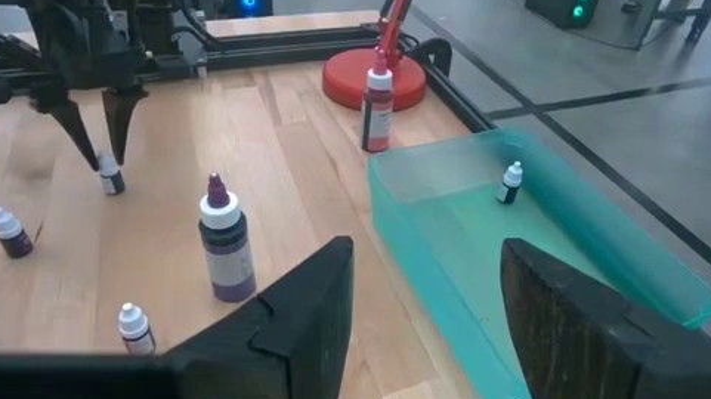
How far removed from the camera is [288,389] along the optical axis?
0.06 m

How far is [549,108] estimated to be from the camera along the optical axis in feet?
7.65

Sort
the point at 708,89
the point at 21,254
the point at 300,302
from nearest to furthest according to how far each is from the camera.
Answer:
1. the point at 300,302
2. the point at 21,254
3. the point at 708,89

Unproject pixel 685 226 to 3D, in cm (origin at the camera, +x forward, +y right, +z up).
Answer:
(171.4, 122.3, -10.2)

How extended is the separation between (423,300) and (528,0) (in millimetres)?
3591

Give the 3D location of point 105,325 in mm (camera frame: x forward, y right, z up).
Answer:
(383, -192, -97)

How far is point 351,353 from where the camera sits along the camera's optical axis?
0.37 metres

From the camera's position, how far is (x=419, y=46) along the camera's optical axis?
0.72 m

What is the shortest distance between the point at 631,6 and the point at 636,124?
1.23 meters

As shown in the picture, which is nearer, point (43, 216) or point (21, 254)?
point (21, 254)

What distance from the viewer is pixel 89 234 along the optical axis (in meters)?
0.45

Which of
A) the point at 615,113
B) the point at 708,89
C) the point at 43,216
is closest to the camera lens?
the point at 43,216

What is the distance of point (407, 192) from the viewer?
19.36 inches

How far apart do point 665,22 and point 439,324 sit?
145.65 inches

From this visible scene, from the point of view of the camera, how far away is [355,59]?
2.264ft

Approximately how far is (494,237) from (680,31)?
3666mm

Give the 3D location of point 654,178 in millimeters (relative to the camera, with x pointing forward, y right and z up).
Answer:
(1932, 1246, 89)

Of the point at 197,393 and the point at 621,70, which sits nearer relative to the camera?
the point at 197,393

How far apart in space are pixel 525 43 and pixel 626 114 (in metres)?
0.87

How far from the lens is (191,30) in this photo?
0.70 meters

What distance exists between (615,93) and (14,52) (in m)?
2.64

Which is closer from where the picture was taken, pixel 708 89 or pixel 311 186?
pixel 311 186

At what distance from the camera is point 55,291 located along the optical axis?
40.6cm
